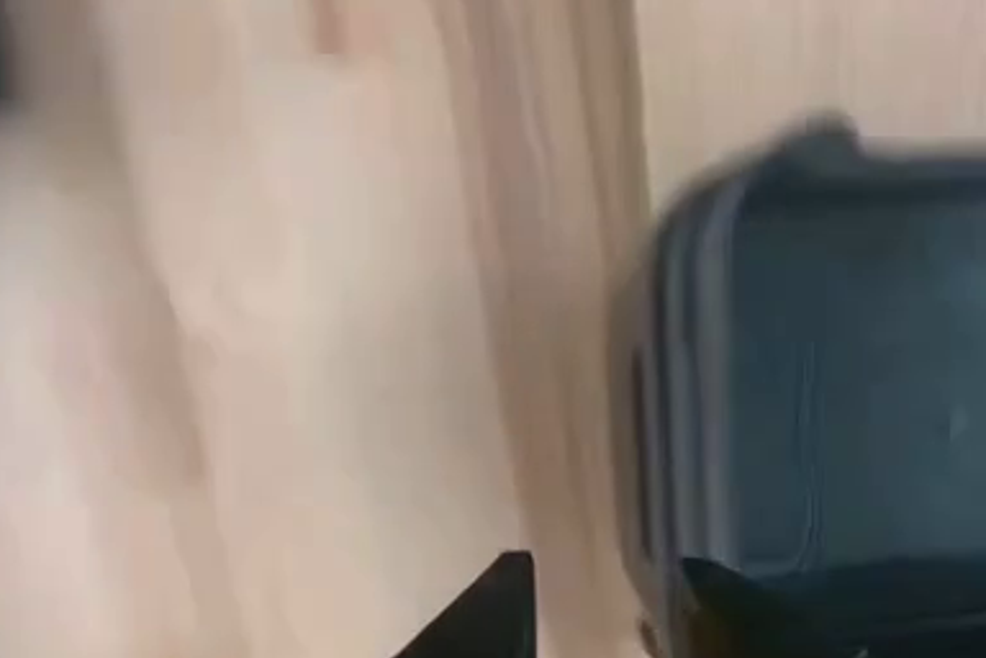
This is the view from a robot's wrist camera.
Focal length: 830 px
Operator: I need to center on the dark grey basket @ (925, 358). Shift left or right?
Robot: I'd say right.
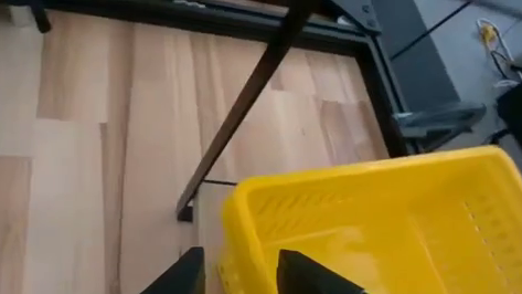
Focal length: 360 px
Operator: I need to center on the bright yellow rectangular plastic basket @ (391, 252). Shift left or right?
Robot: I'd say right.
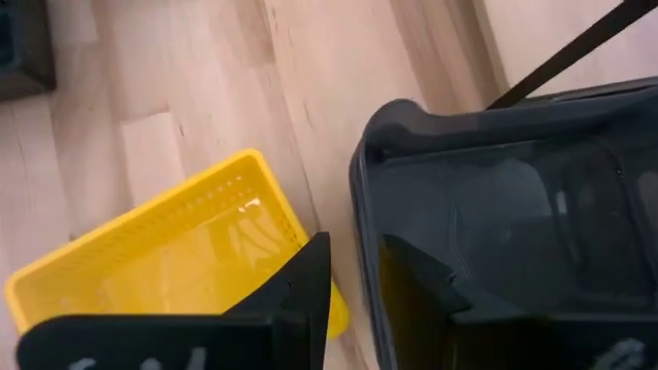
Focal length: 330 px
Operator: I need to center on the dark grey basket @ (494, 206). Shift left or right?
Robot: I'd say right.
